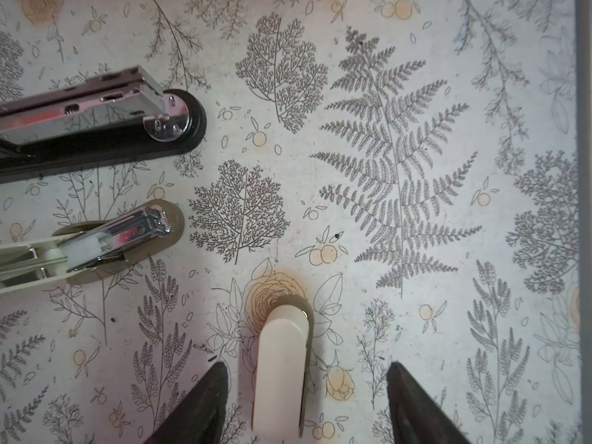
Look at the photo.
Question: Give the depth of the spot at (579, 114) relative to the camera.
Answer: 149 mm.

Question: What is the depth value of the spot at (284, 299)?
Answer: 152 mm.

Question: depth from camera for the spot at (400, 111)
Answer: 157 mm.

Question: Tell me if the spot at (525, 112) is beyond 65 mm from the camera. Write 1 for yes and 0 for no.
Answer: 1

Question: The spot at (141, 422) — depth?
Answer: 153 mm.

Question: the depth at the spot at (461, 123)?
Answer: 153 mm.

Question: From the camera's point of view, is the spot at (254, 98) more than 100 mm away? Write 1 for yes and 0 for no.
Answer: 1

